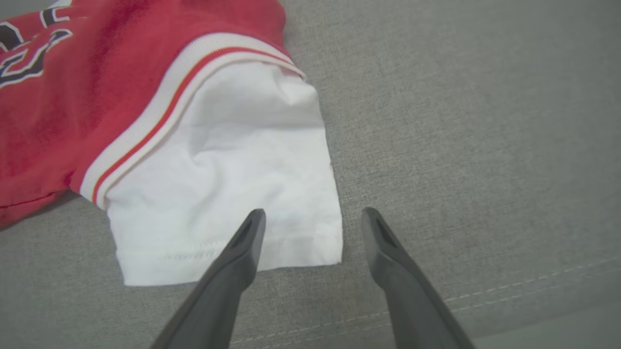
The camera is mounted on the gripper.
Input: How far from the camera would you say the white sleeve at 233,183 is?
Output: 123 mm.
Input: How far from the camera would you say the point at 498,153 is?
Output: 113 mm.
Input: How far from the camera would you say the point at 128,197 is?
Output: 118 mm.
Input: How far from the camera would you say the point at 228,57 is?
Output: 100 mm.
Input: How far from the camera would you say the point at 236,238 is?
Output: 86 mm.
